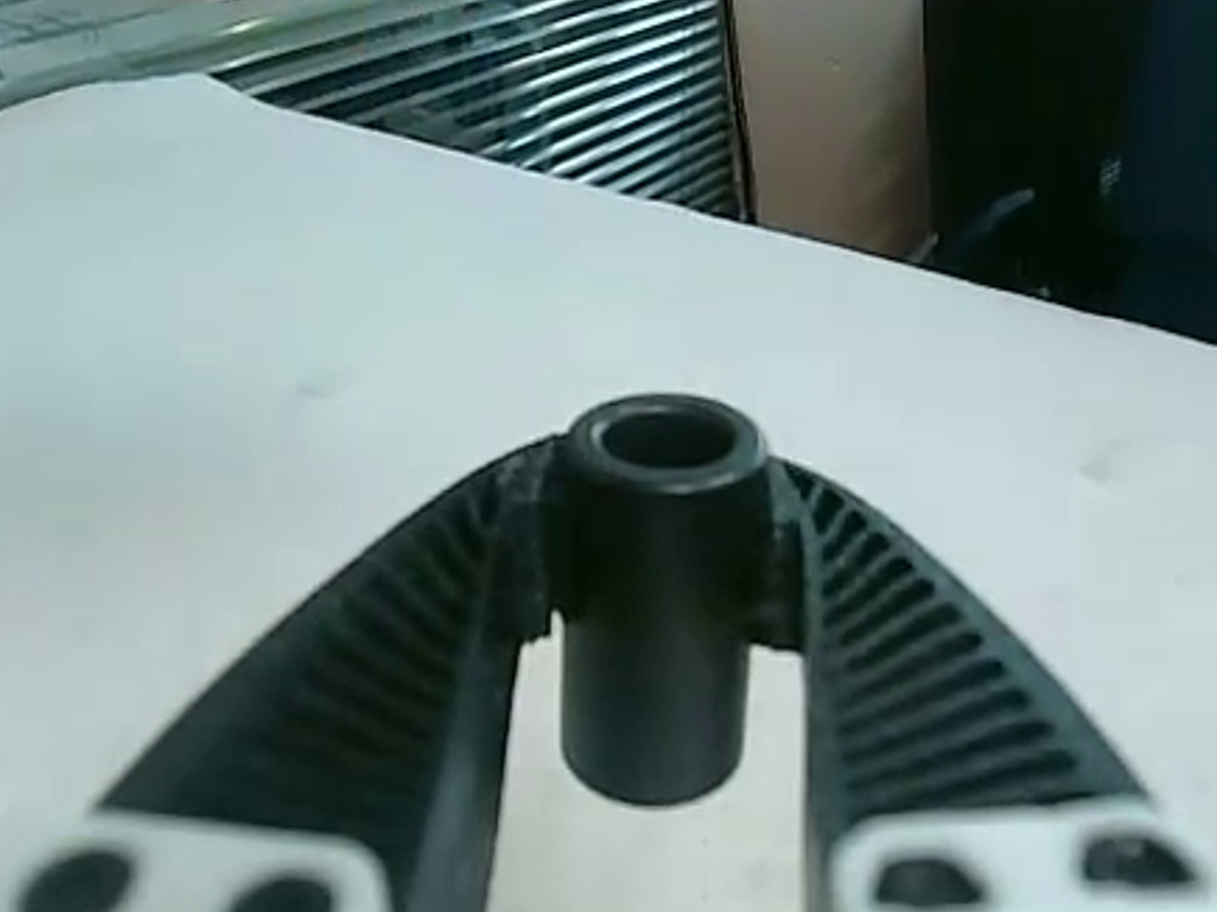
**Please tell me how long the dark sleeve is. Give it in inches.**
1.7 inches

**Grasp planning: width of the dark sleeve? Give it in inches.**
0.8 inches

